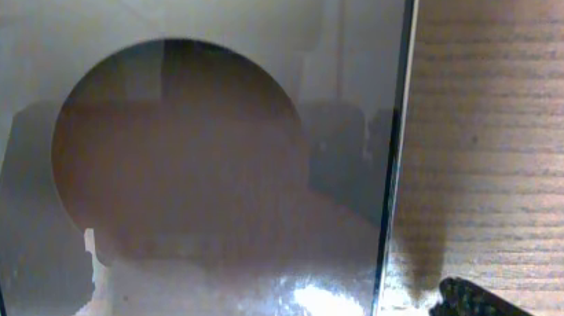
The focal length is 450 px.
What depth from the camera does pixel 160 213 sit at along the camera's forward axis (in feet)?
0.267

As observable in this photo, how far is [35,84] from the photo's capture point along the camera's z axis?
2.75 inches

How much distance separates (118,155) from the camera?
0.076 metres

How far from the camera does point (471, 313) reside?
8.9 centimetres

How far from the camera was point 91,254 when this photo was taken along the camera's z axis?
0.082m

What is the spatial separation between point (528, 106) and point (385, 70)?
0.036m

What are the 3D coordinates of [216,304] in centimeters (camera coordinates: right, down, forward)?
(-1.3, 2.9, 9.0)

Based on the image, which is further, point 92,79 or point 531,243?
point 531,243

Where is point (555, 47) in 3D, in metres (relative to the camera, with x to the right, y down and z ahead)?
(0.052, -0.021, 0.090)

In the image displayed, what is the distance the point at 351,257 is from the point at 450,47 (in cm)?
4.4

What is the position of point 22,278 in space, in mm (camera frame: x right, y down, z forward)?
(-50, 24, 82)

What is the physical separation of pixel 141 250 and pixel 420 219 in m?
0.059

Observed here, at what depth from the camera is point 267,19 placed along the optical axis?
0.232ft

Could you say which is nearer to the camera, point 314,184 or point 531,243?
point 314,184

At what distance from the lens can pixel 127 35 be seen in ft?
0.226

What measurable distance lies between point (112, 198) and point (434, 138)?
6.4cm

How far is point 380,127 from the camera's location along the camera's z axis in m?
0.080

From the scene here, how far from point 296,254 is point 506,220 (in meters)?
0.048

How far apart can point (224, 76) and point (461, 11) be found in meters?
0.046

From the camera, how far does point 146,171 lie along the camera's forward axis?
78mm
